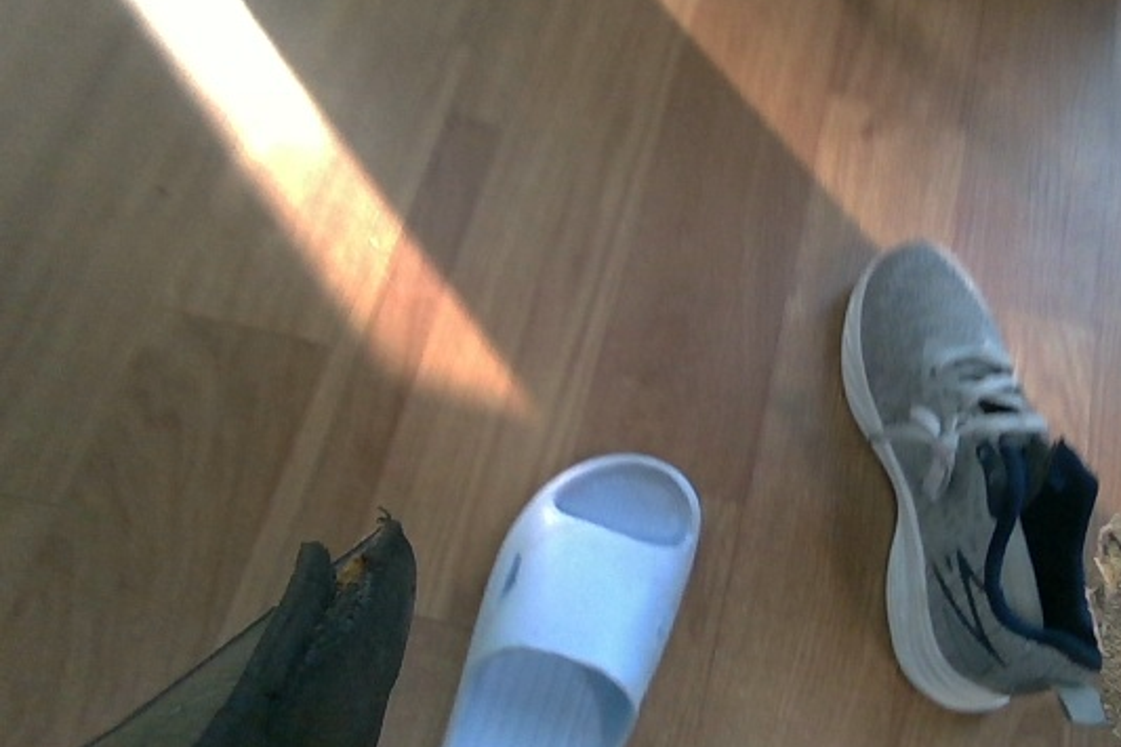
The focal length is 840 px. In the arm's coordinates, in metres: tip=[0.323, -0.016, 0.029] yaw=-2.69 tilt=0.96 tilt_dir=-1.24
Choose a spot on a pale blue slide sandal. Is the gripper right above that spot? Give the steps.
Pale blue slide sandal: pixel (552, 659)
Where the gripper would land: (547, 708)
Offset right in the image ≈ 0.001 m
Offset up in the image ≈ 0.024 m
Image right, in the arm's axes = (cos(yaw), sin(yaw)) = (cos(-2.69), sin(-2.69)) = (-0.900, -0.436)
Image up, in the arm's axes = (-sin(yaw), cos(yaw)) = (0.436, -0.900)
Move = offset right × image right + offset up × image up = 0.001 × (-0.900, -0.436) + 0.024 × (0.436, -0.900) = (0.010, -0.022) m
Goal = tip + move = (0.323, -0.016) + (0.010, -0.022) = (0.333, -0.038) m
Length of the move = √(0.010² + (-0.022)²) = 0.024 m
Lined up (within 0.02 m)? 0.024 ≥ 0.02, so no
